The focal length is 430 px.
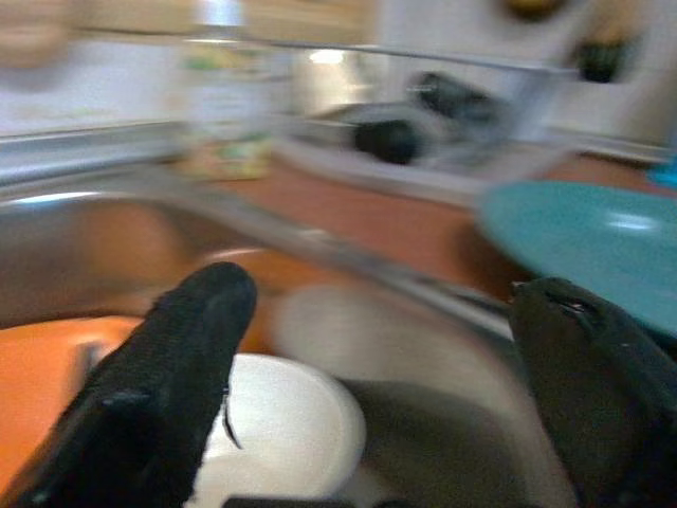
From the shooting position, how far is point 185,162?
1.311 ft

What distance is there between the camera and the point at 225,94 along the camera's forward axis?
37.4 cm

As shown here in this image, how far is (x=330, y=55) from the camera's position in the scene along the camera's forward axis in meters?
0.498

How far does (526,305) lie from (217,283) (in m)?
0.066

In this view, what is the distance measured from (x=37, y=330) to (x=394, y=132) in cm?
34.2

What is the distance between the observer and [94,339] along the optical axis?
350 mm

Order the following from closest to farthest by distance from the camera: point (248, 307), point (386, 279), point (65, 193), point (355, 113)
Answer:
1. point (248, 307)
2. point (386, 279)
3. point (65, 193)
4. point (355, 113)

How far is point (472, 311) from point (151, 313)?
0.619 ft

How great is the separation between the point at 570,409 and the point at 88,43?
0.478m

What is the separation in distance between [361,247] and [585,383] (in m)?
0.235

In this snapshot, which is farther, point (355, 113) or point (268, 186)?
point (355, 113)

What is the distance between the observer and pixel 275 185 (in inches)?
16.14

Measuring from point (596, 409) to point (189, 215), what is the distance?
0.317m

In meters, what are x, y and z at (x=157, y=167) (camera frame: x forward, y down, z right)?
(0.404, -0.083, -0.173)

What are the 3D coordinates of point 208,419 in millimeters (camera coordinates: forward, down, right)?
(76, 29, -23)

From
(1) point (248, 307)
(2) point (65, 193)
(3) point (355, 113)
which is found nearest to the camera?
(1) point (248, 307)

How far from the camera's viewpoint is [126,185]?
14.07 inches

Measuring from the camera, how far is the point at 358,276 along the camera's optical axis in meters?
0.260

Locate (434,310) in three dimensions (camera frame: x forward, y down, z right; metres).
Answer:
(0.231, 0.030, 0.052)

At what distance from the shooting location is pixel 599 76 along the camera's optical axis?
63.6cm

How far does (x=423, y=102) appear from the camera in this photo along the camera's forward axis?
62.3cm

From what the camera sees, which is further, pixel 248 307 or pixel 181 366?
pixel 248 307
